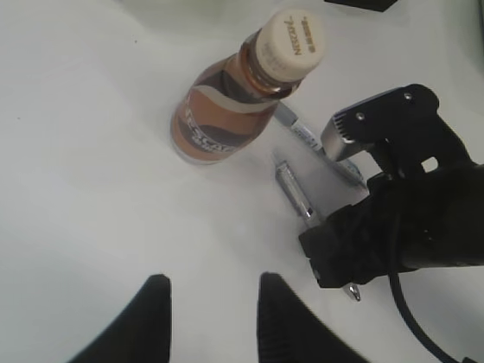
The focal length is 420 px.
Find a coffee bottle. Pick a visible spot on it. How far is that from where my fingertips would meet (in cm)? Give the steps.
Where the fingertips would meet: at (215, 305), depth ≈ 12.0 cm
Coffee bottle: at (229, 105), depth ≈ 25.3 cm
Ahead = object depth - fingertip depth = 25.3 - 12.0 = 13.3 cm
Right of the fingertips ≈ 1.1 cm
Down from the fingertips ≈ -8.4 cm
Distance = sqrt(ahead^2 + right^2 + down^2) = sqrt(13.3^2 + 1.1^2 + (-8.4)^2) = 15.8 cm
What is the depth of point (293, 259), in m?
0.369
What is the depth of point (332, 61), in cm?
41.5
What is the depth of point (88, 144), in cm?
32.8
